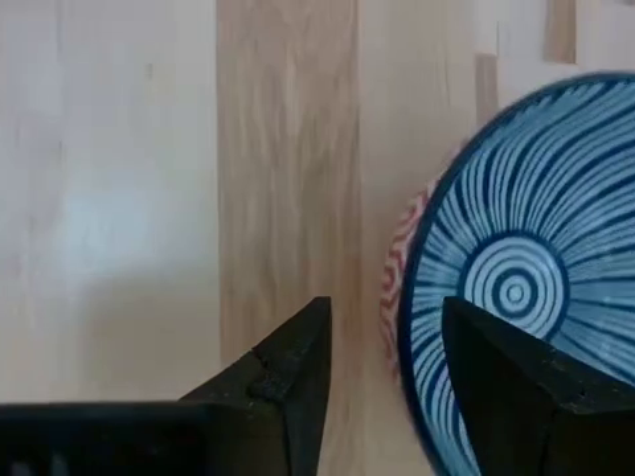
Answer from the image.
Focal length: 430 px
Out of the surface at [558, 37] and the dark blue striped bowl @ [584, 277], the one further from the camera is the surface at [558, 37].
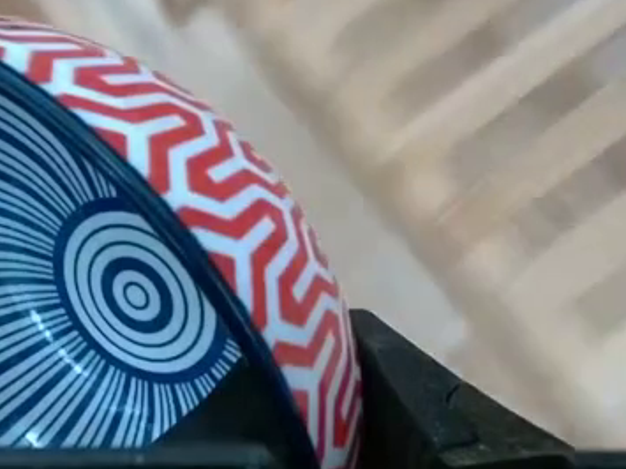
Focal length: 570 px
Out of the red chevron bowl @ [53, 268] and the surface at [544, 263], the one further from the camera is the surface at [544, 263].
